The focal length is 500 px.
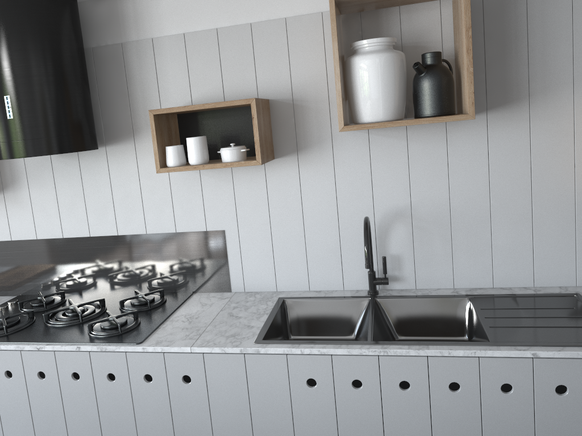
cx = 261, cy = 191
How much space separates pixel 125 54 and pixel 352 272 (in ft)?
4.65

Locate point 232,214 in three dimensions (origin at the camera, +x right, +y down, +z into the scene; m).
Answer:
(-0.13, 0.11, 2.29)

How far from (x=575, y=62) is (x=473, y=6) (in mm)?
430

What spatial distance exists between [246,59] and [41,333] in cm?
142

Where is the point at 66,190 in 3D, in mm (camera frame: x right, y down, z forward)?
(-963, -3, 2469)

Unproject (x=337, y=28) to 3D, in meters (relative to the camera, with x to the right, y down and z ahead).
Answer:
(0.28, -0.60, 1.83)

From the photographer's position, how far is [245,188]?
2.25 m

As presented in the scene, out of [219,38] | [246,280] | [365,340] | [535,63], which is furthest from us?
[246,280]

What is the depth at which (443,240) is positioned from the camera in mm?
2087

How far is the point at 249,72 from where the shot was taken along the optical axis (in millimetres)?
2169

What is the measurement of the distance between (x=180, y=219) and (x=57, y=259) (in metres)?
0.71

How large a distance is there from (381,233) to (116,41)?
4.83 feet

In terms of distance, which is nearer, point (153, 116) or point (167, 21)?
point (153, 116)

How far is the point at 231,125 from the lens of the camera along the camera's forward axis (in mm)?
2221

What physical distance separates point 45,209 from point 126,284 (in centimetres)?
56

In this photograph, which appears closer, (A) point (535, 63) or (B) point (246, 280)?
(A) point (535, 63)

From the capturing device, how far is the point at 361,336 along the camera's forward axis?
194 cm

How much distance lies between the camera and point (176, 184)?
2.33 metres

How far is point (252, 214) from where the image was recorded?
2.27 meters

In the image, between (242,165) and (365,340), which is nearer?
(365,340)

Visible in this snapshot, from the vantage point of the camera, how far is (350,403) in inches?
66.4

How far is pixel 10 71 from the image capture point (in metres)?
1.97

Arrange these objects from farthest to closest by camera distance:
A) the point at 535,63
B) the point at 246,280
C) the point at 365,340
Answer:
the point at 246,280 > the point at 535,63 > the point at 365,340
